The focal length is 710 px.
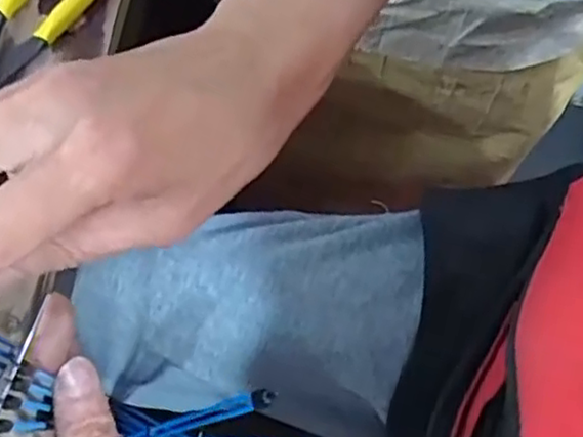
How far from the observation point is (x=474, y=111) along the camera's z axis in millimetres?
595

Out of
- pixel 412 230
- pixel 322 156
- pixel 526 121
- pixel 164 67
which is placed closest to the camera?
pixel 164 67

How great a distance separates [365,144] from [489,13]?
250 millimetres

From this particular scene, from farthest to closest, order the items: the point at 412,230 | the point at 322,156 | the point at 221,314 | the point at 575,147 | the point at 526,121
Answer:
the point at 575,147, the point at 322,156, the point at 526,121, the point at 412,230, the point at 221,314

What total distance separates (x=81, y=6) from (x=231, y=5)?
0.189m

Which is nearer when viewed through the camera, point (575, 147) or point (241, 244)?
point (241, 244)

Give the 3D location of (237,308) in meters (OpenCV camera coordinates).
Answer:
(-0.033, 0.055, 0.437)

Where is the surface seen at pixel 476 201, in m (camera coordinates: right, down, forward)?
(0.134, -0.013, 0.510)

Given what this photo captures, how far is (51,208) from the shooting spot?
0.203 metres

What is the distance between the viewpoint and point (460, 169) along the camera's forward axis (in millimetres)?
688

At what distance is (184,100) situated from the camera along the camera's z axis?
0.228m

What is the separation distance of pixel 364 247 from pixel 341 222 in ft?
0.082

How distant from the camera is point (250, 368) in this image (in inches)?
17.72

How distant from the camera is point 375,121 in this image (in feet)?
2.239

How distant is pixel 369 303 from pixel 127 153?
268 mm

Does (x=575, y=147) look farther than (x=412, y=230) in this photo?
Yes

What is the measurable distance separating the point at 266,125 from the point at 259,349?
8.79 inches

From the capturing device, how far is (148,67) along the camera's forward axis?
0.231 metres

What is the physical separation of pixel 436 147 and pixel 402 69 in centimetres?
15.2

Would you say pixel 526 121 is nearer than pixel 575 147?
Yes

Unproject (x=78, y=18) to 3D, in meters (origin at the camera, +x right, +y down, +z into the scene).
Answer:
(-0.127, -0.119, 0.417)

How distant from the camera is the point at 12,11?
16.19 inches

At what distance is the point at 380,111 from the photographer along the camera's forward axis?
0.672m
